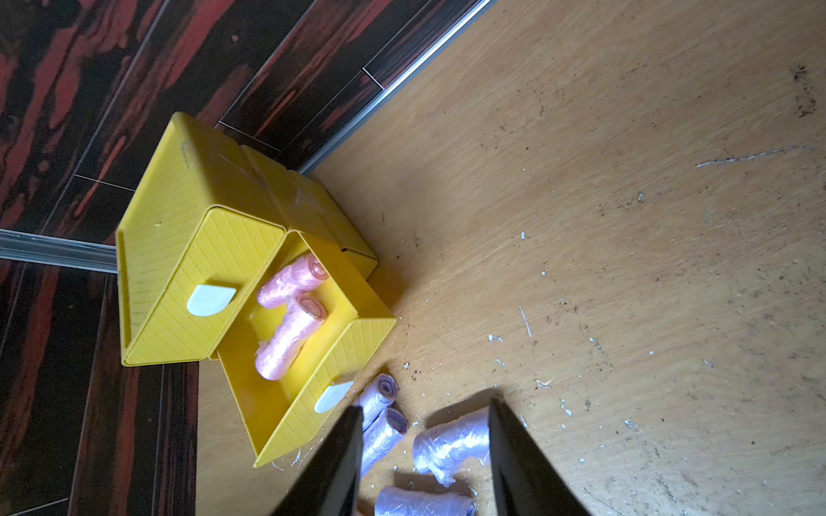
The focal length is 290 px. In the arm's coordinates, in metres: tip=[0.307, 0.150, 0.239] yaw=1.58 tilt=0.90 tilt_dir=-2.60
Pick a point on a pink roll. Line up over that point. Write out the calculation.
Pink roll: at (305, 316)
Going straight down, the gripper lands at: (548, 370)
Gap right in the image ≈ -0.229 m
Gap up in the image ≈ 0.049 m
Image right, in the arm's axes = (cos(yaw), sin(yaw)) = (cos(1.58), sin(1.58)) = (-0.009, 1.000)
Image up, in the arm's axes = (-sin(yaw), cos(yaw)) = (-1.000, -0.009)
Move = gap right × image right + gap up × image up = -0.229 × (-0.009, 1.000) + 0.049 × (-1.000, -0.009) = (-0.047, -0.229) m
Goal = tip + move = (0.307, 0.150) + (-0.047, -0.229) = (0.260, -0.079) m
Length of the move = √((-0.047)² + (-0.229)²) = 0.234 m
Lined up before the move (within 0.02 m)? 0.234 ≥ 0.02, so no
